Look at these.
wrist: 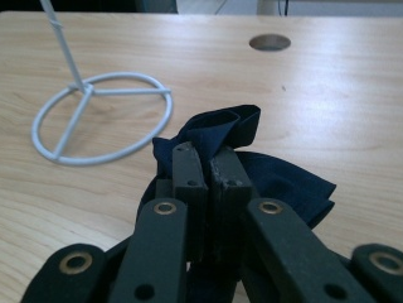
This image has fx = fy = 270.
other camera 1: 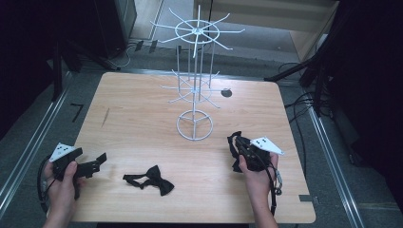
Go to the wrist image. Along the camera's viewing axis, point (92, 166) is 216 mm out.
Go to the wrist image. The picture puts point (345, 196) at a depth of 187 mm.
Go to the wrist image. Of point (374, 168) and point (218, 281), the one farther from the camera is point (374, 168).
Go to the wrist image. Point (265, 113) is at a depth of 250 mm.
